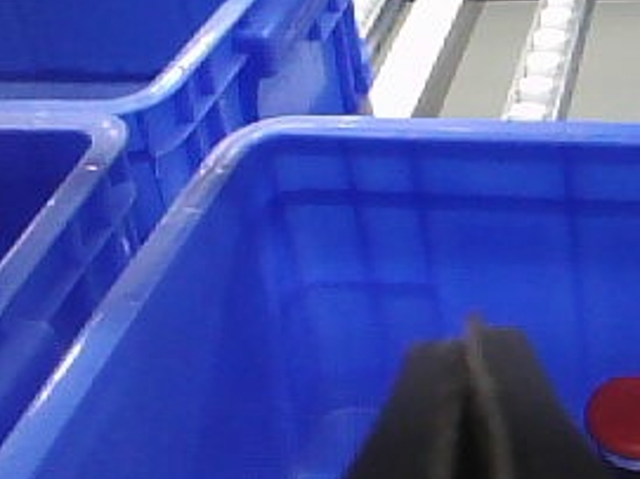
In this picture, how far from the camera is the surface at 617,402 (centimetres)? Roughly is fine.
The camera is 45 centimetres from the surface at 617,402.

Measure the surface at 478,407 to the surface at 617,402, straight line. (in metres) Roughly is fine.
~0.37 metres

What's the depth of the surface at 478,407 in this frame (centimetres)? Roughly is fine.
Roughly 10 centimetres from the viewpoint.

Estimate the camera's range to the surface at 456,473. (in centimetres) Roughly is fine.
Roughly 9 centimetres from the viewpoint.

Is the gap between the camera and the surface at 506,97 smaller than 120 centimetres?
yes

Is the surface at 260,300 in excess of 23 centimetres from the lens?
yes

